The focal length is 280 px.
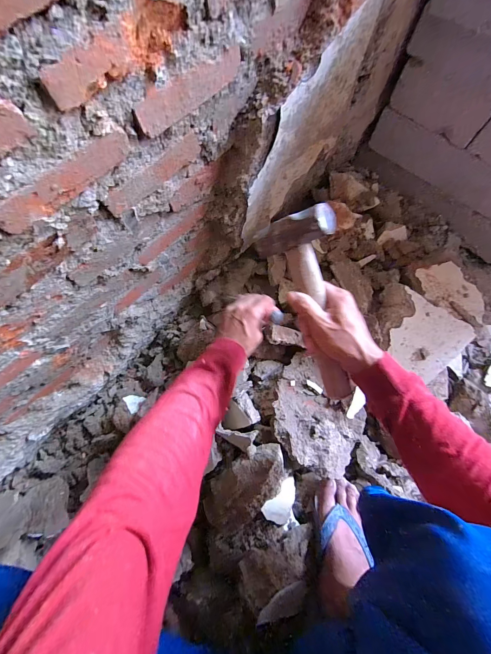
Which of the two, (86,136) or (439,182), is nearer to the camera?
(86,136)

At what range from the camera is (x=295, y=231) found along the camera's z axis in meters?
0.324

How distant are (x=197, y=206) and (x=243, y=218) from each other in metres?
0.093

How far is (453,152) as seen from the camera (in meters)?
0.645

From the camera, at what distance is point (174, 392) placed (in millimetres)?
373

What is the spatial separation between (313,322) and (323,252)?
15.31 inches

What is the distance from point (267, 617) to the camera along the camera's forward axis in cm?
43.7

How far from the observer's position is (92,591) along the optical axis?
195 mm

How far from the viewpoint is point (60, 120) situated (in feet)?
0.785

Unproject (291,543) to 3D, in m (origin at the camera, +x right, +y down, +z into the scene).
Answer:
(0.076, 0.358, 0.485)

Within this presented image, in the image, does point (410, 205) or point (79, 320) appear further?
point (410, 205)

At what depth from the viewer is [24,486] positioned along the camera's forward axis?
62.1 cm

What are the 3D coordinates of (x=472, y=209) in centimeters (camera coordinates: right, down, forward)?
(57.5, -30.2, 70.8)

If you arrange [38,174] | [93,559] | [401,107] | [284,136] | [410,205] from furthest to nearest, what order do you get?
[410,205], [401,107], [284,136], [38,174], [93,559]

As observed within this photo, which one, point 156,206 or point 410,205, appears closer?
point 156,206

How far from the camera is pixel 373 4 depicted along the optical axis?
1.218ft

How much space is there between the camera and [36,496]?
58.6 cm

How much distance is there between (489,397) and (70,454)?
3.156 feet

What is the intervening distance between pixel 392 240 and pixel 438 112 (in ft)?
0.930

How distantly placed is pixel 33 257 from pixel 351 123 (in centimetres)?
69.4

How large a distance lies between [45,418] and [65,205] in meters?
0.444

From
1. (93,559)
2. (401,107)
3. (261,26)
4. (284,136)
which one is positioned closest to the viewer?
(93,559)

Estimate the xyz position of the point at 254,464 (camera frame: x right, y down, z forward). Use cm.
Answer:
(1.4, 23.6, 49.8)
